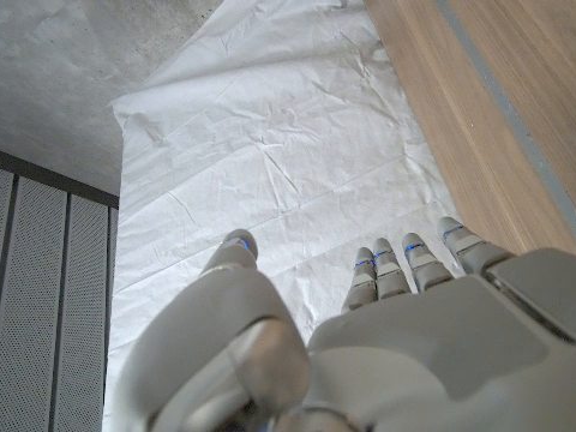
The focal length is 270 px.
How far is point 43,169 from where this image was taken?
1.439 meters

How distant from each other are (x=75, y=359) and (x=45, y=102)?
958 millimetres

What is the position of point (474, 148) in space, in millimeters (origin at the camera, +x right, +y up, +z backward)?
(241, 80, -317)

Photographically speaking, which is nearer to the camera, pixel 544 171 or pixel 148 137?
pixel 544 171

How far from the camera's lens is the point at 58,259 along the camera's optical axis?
1.342m

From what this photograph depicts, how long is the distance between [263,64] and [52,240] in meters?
1.241

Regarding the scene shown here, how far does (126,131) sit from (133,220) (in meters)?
0.318

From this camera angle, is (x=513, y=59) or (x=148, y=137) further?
(x=148, y=137)

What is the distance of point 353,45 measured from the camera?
2.216 feet

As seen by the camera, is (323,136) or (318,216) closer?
(318,216)

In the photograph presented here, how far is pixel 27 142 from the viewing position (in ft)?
4.255

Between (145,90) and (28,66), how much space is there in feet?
1.364

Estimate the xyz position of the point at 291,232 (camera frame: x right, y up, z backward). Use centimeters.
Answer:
(1.0, -3.3, -58.1)

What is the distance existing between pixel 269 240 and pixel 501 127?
450mm

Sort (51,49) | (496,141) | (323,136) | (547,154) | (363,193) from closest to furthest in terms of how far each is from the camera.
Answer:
(547,154) < (496,141) < (363,193) < (323,136) < (51,49)

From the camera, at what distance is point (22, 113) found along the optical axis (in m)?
1.179

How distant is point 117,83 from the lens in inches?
44.59

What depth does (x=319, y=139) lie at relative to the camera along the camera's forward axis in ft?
2.036

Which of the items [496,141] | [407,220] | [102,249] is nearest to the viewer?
[496,141]

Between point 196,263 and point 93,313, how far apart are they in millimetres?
1047

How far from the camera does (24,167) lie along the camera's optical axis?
1.373 metres

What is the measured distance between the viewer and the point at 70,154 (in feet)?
4.553

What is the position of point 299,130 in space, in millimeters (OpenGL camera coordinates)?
(32, 187, -648)
